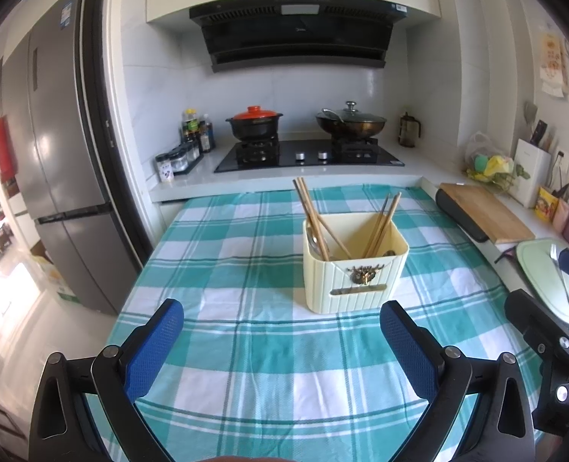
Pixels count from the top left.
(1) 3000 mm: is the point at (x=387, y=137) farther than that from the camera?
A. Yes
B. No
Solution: B.
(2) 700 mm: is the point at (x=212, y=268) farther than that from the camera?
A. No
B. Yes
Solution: A.
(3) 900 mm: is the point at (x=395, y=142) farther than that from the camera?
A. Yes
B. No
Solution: A.
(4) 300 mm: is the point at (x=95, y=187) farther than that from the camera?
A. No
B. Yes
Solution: B.
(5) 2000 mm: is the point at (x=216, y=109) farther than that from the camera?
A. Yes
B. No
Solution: B.
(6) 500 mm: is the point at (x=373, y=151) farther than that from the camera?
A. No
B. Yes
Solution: B.
